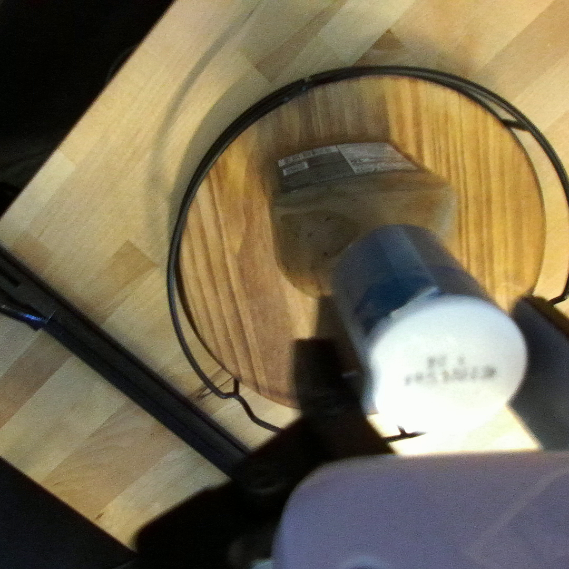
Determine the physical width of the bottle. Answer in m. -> 0.060 m, roughly.
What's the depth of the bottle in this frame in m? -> 0.137 m, roughly.
